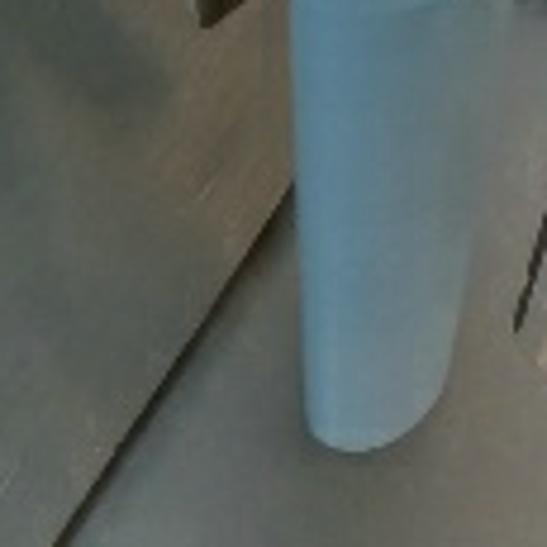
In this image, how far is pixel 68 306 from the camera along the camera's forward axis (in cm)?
17.8

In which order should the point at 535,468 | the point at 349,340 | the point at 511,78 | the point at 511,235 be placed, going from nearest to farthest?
the point at 349,340, the point at 535,468, the point at 511,235, the point at 511,78

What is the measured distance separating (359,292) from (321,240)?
0.01 metres

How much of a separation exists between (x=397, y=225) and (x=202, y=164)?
80 millimetres

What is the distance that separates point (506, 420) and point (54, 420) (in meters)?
0.11

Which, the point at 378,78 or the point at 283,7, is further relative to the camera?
the point at 283,7

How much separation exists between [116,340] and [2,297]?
0.092 ft

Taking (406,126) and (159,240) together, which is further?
(159,240)

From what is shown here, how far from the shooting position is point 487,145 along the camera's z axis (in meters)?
0.14

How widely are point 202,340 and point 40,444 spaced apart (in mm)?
49

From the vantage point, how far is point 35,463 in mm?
171

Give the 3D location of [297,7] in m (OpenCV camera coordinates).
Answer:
(0.004, -0.031, 0.117)

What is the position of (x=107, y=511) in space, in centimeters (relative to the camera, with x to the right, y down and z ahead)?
(-4.0, 4.3, 18.2)

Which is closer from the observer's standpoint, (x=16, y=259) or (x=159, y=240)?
(x=16, y=259)

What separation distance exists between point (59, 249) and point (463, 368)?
0.342 feet

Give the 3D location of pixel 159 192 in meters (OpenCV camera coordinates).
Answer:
(-0.029, -0.016, 0.194)

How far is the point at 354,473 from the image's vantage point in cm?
18.3

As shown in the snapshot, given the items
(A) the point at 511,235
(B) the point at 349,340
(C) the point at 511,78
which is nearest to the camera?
(B) the point at 349,340

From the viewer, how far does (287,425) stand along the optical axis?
7.49 inches

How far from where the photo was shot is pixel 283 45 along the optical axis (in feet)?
0.73

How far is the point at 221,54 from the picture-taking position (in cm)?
20.9

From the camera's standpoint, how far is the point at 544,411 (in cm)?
18.7

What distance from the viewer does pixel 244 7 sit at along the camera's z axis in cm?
21.5
